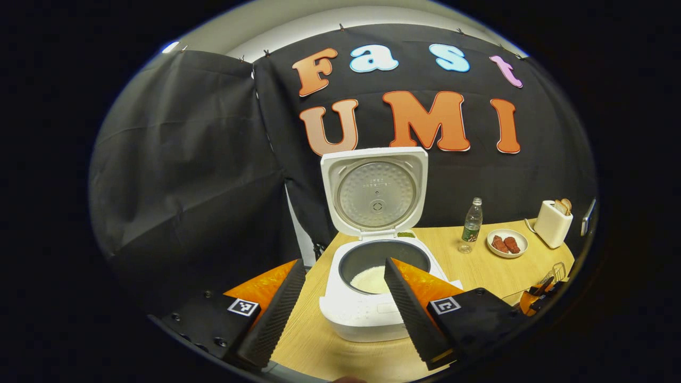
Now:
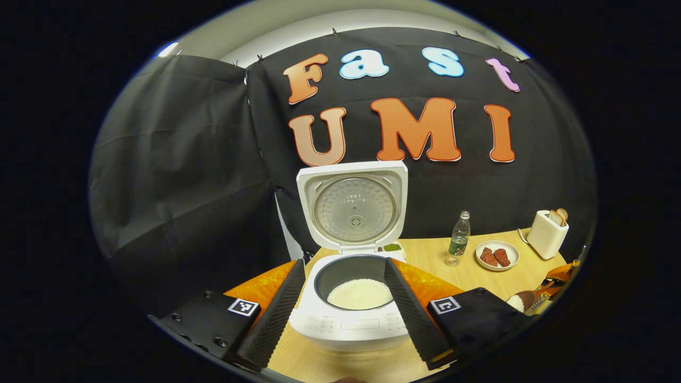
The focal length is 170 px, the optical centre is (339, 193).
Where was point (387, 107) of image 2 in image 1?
[398, 99]
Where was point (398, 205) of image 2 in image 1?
[418, 189]
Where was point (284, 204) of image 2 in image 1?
[294, 195]
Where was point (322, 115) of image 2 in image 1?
[334, 106]
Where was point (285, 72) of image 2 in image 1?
[294, 66]
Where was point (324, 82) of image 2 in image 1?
[335, 75]
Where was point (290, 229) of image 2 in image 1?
[300, 220]
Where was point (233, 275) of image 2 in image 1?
[242, 270]
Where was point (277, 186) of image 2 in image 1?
[287, 177]
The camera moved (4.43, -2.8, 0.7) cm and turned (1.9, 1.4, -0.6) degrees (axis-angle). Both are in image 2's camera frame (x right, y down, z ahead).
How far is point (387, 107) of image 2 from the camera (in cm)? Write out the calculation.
Match in image 1: (398, 99)
Lens distortion: too large to triangulate
Depth by eye ≈ 61.0 cm
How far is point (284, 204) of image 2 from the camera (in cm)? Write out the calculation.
Match in image 1: (294, 195)
Lens distortion: small
Without the rotation = (294, 195) rotated by (-1.9, -1.4, 0.6) degrees = (289, 200)
Parallax in x = 289 − 284 = 5 px, too small to triangulate
Depth by eye ≈ 108.2 cm
